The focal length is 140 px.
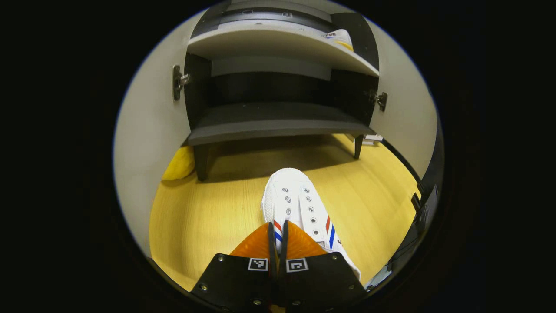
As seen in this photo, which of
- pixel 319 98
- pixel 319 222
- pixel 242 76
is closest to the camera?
pixel 319 222

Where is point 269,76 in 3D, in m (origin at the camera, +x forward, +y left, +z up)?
(0.381, 0.028, 0.301)

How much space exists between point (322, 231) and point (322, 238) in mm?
11

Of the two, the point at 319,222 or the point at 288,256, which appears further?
the point at 319,222

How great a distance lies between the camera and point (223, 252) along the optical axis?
0.509ft

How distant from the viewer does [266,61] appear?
1.108 feet

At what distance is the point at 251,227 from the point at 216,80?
449mm

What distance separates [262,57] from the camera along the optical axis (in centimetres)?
32.4

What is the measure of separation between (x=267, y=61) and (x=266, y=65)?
0.065 feet

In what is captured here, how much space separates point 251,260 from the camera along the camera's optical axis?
0.211 feet

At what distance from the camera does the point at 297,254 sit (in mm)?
77

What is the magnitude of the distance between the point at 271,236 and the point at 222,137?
18.2 centimetres

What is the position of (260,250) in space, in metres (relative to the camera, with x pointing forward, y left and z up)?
(0.083, 0.013, -0.080)

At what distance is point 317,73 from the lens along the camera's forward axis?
1.354 ft

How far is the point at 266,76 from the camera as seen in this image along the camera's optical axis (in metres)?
0.379

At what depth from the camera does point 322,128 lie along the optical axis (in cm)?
25.5

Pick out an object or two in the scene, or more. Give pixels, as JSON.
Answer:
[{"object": "shoe cabinet", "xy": [278, 126]}, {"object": "yellow wooden floor", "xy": [208, 213]}]
